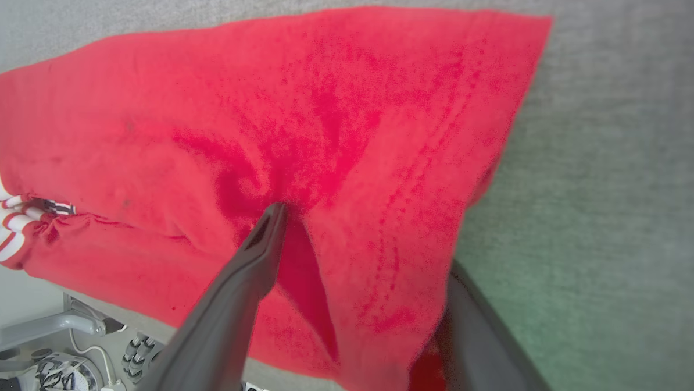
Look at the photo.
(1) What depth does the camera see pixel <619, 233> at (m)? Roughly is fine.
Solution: 0.07 metres
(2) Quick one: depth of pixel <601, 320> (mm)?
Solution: 73 millimetres
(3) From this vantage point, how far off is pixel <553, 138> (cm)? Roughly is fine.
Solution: 7 centimetres
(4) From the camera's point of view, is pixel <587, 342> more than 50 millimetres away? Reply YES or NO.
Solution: YES
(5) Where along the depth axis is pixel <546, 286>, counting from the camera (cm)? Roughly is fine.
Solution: 8 centimetres
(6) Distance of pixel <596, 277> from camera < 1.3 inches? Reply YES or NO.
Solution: NO
